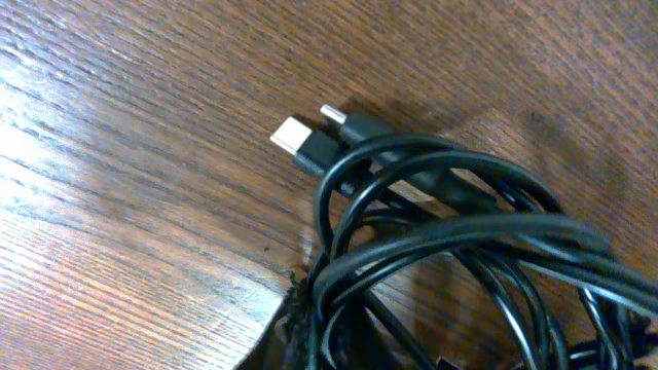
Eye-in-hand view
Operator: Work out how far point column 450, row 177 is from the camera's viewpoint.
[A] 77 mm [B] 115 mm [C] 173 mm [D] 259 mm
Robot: [A] 77 mm
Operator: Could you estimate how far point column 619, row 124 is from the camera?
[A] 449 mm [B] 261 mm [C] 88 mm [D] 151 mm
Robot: [C] 88 mm
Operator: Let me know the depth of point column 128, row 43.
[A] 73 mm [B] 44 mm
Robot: [A] 73 mm
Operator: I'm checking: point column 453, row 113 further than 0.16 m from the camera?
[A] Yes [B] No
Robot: [B] No
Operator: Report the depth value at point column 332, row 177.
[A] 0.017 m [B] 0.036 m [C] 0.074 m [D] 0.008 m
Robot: [C] 0.074 m
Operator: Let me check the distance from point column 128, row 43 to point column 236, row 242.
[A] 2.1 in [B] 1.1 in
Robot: [A] 2.1 in
